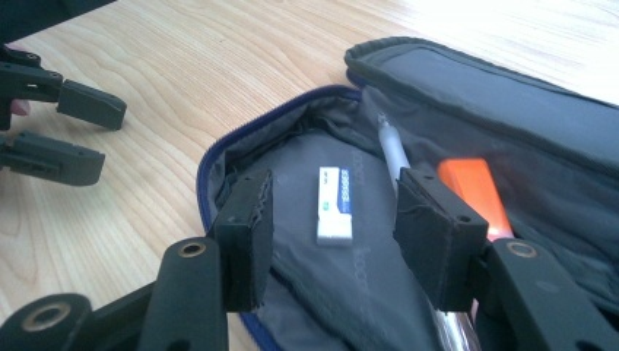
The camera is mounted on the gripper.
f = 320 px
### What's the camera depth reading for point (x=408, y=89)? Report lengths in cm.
19

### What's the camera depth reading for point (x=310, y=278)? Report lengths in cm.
15

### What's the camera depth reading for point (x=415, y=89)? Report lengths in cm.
19

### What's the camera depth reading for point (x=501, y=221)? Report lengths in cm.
14

